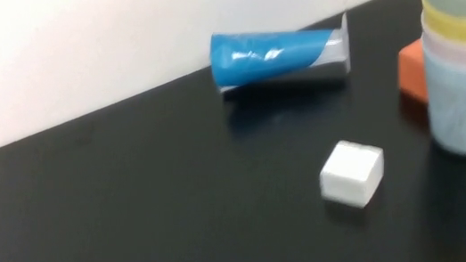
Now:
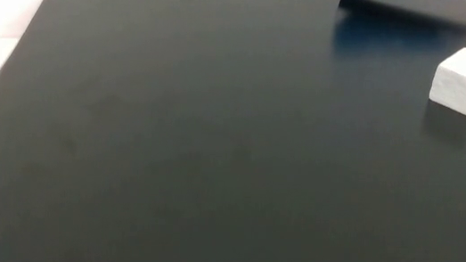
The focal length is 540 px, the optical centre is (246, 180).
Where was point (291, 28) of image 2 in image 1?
[189, 147]
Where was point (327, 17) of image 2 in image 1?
[217, 122]
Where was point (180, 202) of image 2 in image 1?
out of view
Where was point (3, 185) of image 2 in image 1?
out of view
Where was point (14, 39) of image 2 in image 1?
out of view
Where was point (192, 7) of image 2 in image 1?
[94, 153]
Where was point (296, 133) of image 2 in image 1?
out of view
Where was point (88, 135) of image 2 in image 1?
out of view
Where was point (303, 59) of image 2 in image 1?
[208, 184]
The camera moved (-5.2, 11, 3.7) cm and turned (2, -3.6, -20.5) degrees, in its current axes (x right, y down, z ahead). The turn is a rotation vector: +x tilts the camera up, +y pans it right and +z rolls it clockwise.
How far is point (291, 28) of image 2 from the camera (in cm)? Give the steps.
Match in image 1: (189, 147)
Lens distortion: small
Without the rotation = (189, 147) rotated by (-2, 3.6, 20.5) degrees = (234, 154)
Shift in y = 154 - 28 = 126 px
Pixels from centre = 154 - 180 = -26 px
Depth = (focal length * move down - pixels from centre * move ahead) / shift = (540 * 11 - (-26) * 3.7) / 126 = (5940 - (-96.2)) / 126 = 6036.2 / 126 = 47.9 cm
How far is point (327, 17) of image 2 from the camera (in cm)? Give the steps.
Match in image 1: (217, 122)
Lens distortion: small
Without the rotation = (217, 122) rotated by (-2, 3.6, 20.5) degrees = (269, 140)
Shift in y = 140 - 17 = 123 px
Pixels from centre = 140 - 180 = -40 px
Depth = (focal length * move down - pixels from centre * move ahead) / shift = (540 * 11 - (-40) * 3.7) / 123 = (5940 - (-148)) / 123 = 6088 / 123 = 49.5 cm
